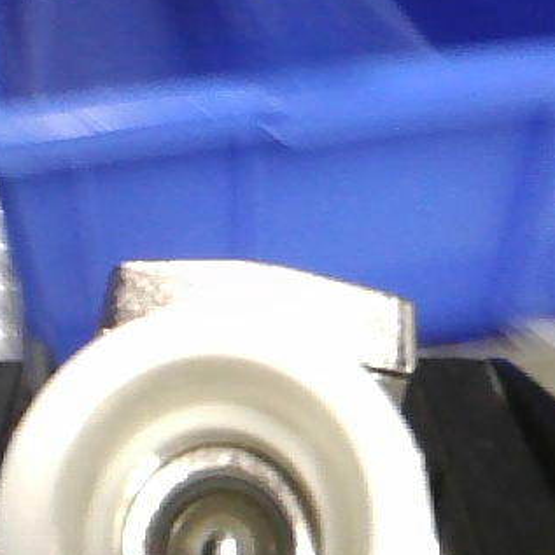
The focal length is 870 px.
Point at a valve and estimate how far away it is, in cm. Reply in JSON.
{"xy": [217, 496], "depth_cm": 9.7}
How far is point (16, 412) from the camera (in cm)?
10.1
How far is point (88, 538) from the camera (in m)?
0.089
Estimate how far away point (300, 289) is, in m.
0.121
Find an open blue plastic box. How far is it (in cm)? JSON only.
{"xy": [393, 196], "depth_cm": 36.4}
